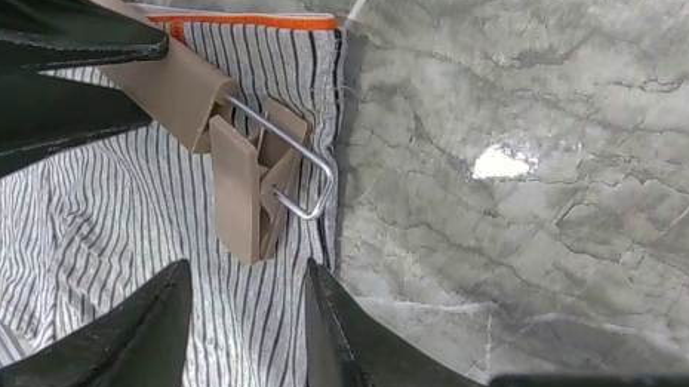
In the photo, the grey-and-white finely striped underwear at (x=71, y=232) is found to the left of the gripper.
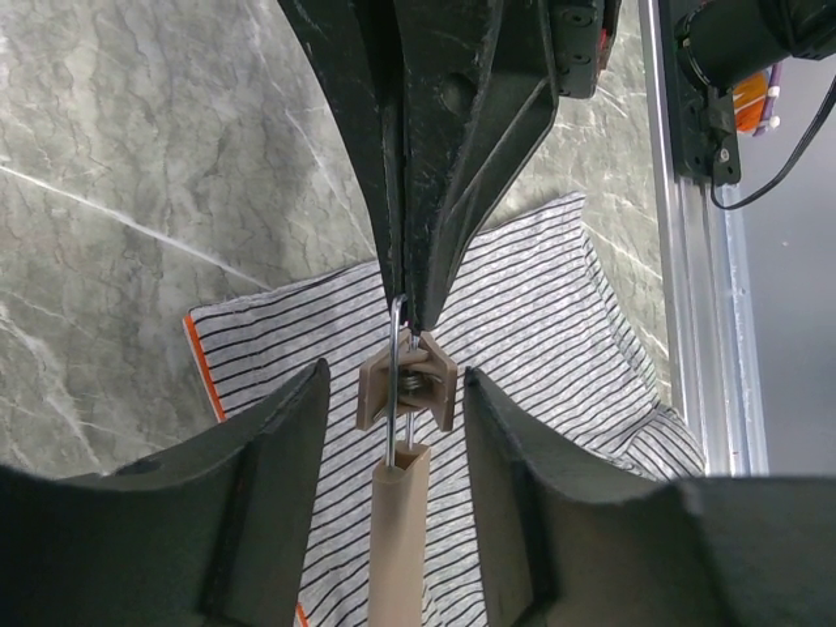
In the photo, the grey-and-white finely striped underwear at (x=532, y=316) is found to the right of the gripper.
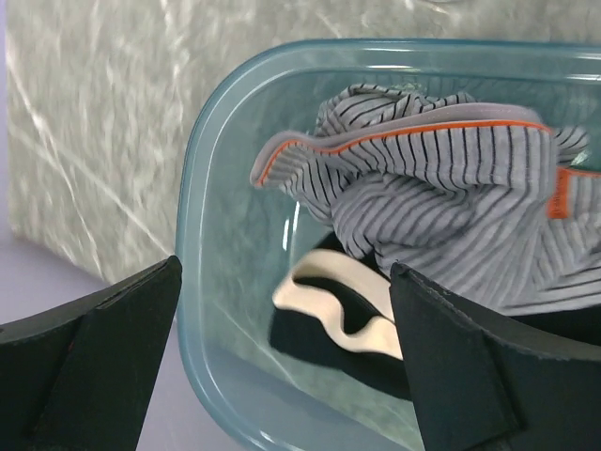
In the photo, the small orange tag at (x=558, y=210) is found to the right of the gripper.
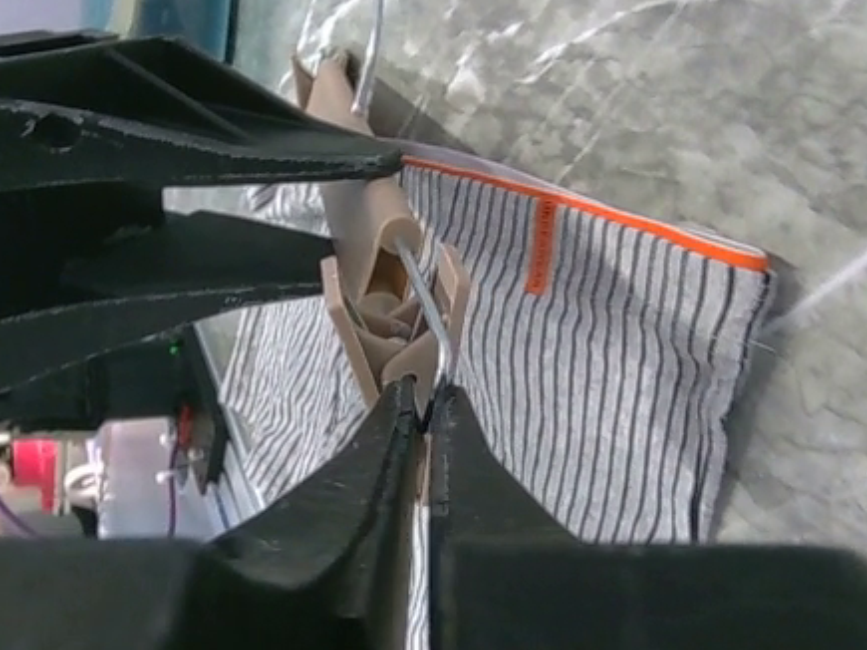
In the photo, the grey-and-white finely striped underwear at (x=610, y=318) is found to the right of the gripper.
